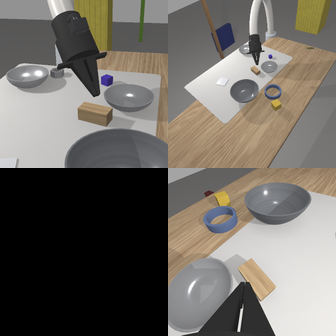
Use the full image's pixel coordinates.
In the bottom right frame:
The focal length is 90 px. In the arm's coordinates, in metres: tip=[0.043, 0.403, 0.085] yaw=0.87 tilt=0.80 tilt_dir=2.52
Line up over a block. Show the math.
Block: pixel (257, 279)
Spot straight below the gripper: (248, 291)
Gap right in the image ≈ 0.015 m
Gap up in the image ≈ 0.013 m
Image right, in the arm's axes = (cos(yaw), sin(yaw)) = (cos(0.87), sin(0.87)) = (0.645, 0.764)
Image up, in the arm's axes = (-sin(yaw), cos(yaw)) = (-0.764, 0.645)
Move = gap right × image right + gap up × image up = 0.015 × (0.645, 0.764) + 0.013 × (-0.764, 0.645) = (0.000, 0.020) m
Goal = tip + move = (0.043, 0.403) + (0.000, 0.020) = (0.043, 0.423) m
Distance to move = √(0.000² + 0.020²) = 0.02000 m
Lined up before moving (within 0.02 m)? 0.02000 ≥ 0.02, so no
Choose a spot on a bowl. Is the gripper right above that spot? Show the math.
Bowl: pixel (198, 293)
Spot straight below the gripper: (248, 291)
Gap right in the image ≈ -0.089 m
Gap up in the image ≈ -0.005 m
Image right, in the arm's axes = (cos(yaw), sin(yaw)) = (cos(0.87), sin(0.87)) = (0.645, 0.764)
Image up, in the arm's axes = (-sin(yaw), cos(yaw)) = (-0.764, 0.645)
Move = gap right × image right + gap up × image up = -0.089 × (0.645, 0.764) + (-0.005) × (-0.764, 0.645) = (-0.054, -0.071) m
Goal = tip + move = (0.043, 0.403) + (-0.054, -0.071) = (-0.011, 0.332) m
Distance to move = √((-0.054)² + (-0.071)²) = 0.089 m
Lined up (within 0.02 m)? 0.089 ≥ 0.02, so no
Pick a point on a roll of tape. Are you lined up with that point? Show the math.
Roll of tape: pixel (219, 212)
Spot straight below the gripper: (248, 291)
Gap right in the image ≈ -0.099 m
Gap up in the image ≈ 0.228 m
Image right, in the arm's axes = (cos(yaw), sin(yaw)) = (cos(0.87), sin(0.87)) = (0.645, 0.764)
Image up, in the arm's axes = (-sin(yaw), cos(yaw)) = (-0.764, 0.645)
Move = gap right × image right + gap up × image up = -0.099 × (0.645, 0.764) + 0.228 × (-0.764, 0.645) = (-0.238, 0.071) m
Goal = tip + move = (0.043, 0.403) + (-0.238, 0.071) = (-0.195, 0.474) m
Distance to move = √((-0.238)² + 0.071²) = 0.248 m
Lined up (within 0.02 m)? 0.248 ≥ 0.02, so no
